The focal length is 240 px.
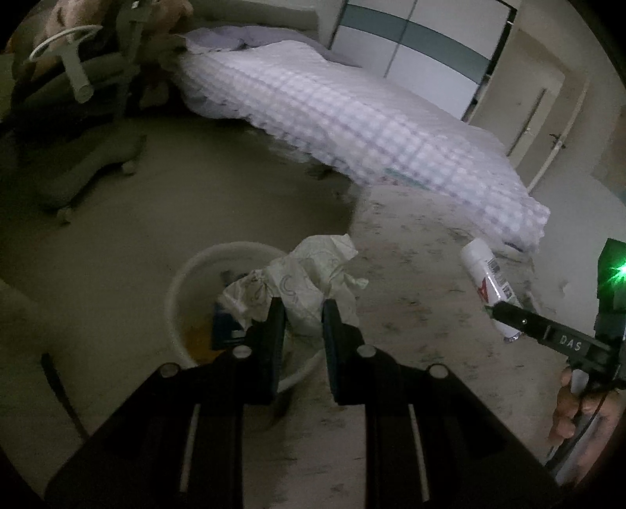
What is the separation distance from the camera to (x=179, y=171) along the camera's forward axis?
80.0 cm

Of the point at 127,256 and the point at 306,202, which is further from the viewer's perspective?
the point at 306,202

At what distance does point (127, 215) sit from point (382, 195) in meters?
0.736

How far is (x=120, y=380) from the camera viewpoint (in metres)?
0.354

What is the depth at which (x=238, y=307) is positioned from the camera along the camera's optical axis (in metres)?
0.149

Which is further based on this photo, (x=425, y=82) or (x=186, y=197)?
(x=425, y=82)

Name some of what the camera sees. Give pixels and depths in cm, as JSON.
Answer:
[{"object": "crumpled white tissue", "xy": [301, 282], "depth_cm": 12.4}, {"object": "folded checked quilt", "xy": [352, 121], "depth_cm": 54.3}, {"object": "white trash bin", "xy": [176, 290], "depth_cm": 23.2}]

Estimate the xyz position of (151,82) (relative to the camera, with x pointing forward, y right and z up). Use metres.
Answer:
(0.861, -0.813, 0.878)

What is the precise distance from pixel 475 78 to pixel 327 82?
193.9 centimetres

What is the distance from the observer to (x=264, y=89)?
63.8 cm

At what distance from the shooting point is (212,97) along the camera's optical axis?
2.498ft

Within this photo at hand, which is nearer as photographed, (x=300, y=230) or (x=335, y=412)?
(x=335, y=412)

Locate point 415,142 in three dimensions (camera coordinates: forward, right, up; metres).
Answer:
(0.497, 0.270, 0.251)

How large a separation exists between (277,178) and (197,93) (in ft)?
1.785

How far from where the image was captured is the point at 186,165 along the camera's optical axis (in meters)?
0.831

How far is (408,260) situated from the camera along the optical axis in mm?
345

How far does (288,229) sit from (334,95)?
432 millimetres

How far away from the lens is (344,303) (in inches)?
5.03
